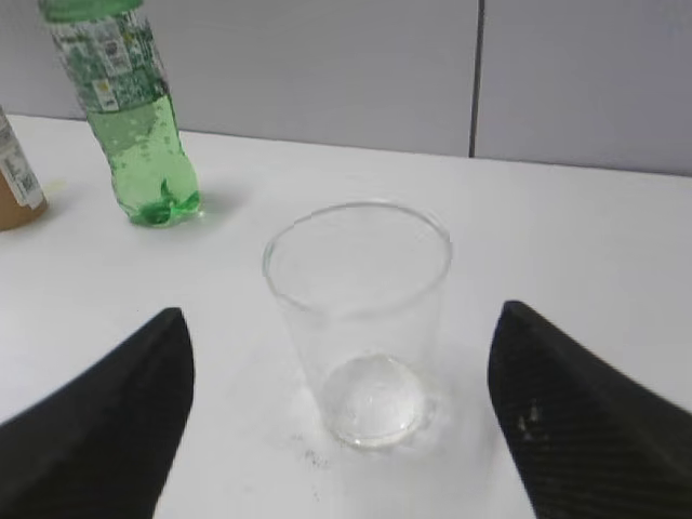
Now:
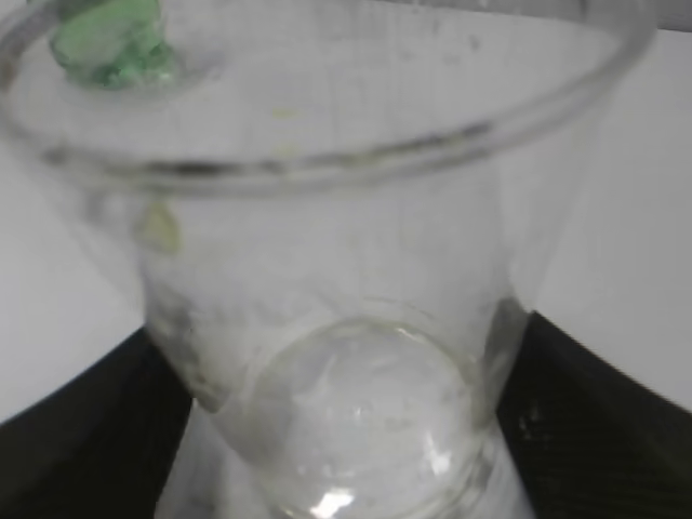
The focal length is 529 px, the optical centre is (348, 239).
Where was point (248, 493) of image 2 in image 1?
[318, 429]
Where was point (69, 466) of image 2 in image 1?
on the gripper
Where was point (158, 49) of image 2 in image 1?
[194, 196]
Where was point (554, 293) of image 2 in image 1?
[446, 326]
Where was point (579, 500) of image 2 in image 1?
on the gripper
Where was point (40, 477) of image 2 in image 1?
on the gripper
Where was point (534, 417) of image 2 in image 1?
on the gripper
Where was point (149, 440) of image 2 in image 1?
on the gripper
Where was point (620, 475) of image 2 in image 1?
on the gripper
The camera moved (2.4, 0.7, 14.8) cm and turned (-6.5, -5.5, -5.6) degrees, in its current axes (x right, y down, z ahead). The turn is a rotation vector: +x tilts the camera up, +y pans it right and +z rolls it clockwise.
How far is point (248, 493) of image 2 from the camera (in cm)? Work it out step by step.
In image 1: (318, 429)
Lens distortion: small
With the camera's turn undone = (318, 429) rotated by (6.5, 5.5, 5.6) degrees = (354, 362)
Disparity in y = 362 - 493 = -131 px
Pixels from centre = 362 - 239 = 123 px
Depth = (focal length * move down - pixels from centre * move ahead) / disparity = (529 * 0.7 - 123 * 14.8) / (-131) = (370.3 - 1820.4) / (-131) = -1450.1 / (-131) = 11.1 cm
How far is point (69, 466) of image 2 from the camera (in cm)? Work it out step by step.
In image 1: it moves with the camera, so can't triangulate
Estimated depth ≈ 6.8 cm
